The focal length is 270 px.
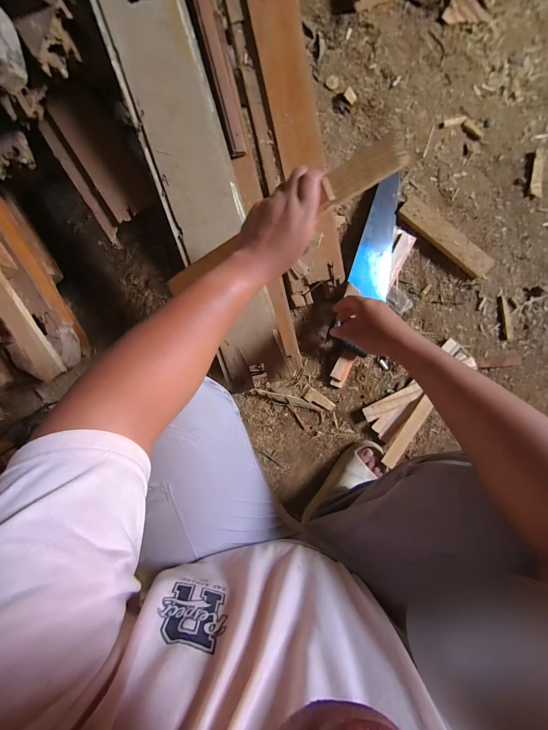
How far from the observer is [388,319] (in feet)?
1.221

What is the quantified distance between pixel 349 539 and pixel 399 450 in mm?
327

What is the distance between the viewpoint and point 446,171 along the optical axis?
25.25 inches

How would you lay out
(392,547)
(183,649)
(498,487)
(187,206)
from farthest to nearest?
(187,206), (392,547), (498,487), (183,649)

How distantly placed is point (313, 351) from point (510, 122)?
69.6 centimetres

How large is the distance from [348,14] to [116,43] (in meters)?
0.574

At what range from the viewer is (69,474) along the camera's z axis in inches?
7.58

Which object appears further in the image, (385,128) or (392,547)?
(385,128)

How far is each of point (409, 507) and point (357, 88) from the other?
2.913ft

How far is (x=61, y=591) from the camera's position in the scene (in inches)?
6.09

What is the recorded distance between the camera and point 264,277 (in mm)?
351

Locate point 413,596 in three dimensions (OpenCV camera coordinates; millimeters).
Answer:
(170, 282, 323)

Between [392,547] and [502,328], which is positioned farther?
[502,328]

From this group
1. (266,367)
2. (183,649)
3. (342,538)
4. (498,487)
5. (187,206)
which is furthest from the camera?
(266,367)

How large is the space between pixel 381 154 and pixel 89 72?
507mm

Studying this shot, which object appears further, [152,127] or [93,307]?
[93,307]

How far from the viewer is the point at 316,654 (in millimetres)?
206

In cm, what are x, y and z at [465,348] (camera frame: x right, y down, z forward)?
(47.6, -4.1, 66.1)

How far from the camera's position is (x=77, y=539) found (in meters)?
0.169

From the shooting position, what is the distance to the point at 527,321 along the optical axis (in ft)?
2.137

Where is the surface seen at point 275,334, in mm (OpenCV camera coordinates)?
(4, -63, 540)

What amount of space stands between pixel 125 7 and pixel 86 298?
537mm

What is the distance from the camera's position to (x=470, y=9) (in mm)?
599
